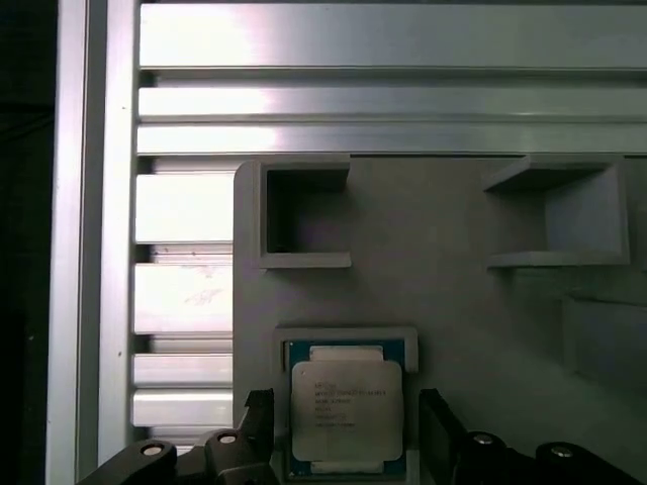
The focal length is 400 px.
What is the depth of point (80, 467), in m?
0.173
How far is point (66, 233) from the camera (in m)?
0.177
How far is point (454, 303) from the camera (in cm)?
17.1
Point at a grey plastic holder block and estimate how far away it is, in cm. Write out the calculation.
Location: (605, 333)
Endpoints: (605, 302), (605, 384)
Size in the image = 384 - 302 = 82 px
True size ≈ 3.1 cm
Depth = focal length * true size / size in the image = 400 * 3.1 / 82 = 15.1 cm
